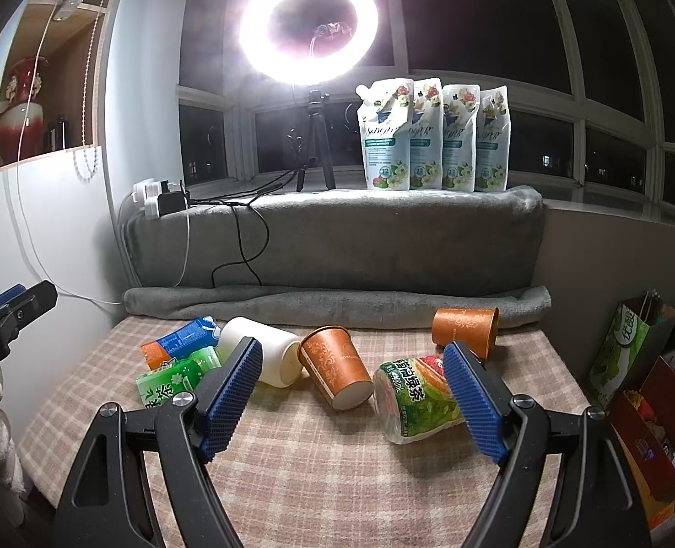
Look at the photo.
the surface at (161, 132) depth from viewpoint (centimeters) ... 60.3
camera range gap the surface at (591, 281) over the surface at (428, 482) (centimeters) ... 18.9
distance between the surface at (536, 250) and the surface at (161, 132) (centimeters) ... 92.5
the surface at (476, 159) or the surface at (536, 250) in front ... surface at (536, 250)
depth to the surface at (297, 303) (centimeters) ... 43.9
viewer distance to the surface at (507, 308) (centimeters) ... 36.5
